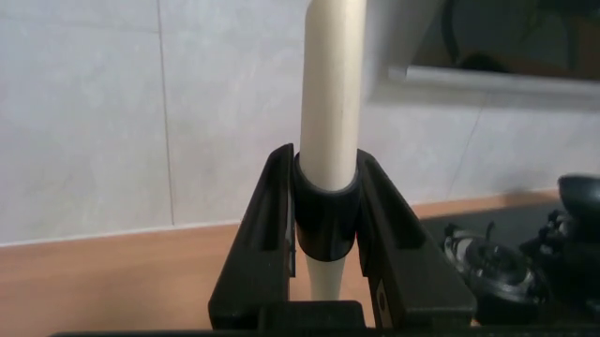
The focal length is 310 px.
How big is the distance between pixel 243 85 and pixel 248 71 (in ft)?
0.096

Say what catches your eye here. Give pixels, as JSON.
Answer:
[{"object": "white knife", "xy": [330, 94]}]

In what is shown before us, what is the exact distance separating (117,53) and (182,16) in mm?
124

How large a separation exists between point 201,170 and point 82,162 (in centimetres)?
21.4

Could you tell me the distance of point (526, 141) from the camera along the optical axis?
1.023 metres

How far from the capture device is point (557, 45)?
70.2cm

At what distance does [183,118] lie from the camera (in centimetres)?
59.0

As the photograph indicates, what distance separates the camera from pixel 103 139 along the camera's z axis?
55.8 centimetres

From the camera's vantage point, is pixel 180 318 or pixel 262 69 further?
pixel 262 69

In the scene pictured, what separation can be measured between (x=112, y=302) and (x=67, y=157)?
10.80 inches

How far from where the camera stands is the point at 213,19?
0.529 metres

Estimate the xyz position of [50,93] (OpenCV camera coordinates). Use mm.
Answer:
(-409, -127, 493)

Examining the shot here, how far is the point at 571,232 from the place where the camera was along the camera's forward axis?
778 millimetres

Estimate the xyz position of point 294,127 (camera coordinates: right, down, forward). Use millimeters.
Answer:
(-12, -97, 689)

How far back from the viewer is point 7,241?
1.868 ft

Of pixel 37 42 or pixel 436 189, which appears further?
pixel 436 189

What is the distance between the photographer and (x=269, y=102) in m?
0.639

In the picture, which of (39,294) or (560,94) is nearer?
(39,294)
